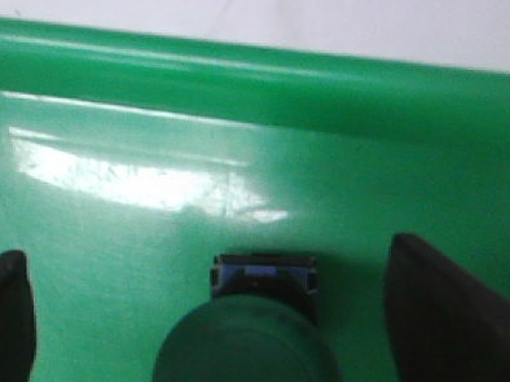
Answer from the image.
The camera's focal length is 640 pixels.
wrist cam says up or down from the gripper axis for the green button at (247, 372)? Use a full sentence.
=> For the jaws to point directly at the green button at (247, 372), the camera frame direction is down.
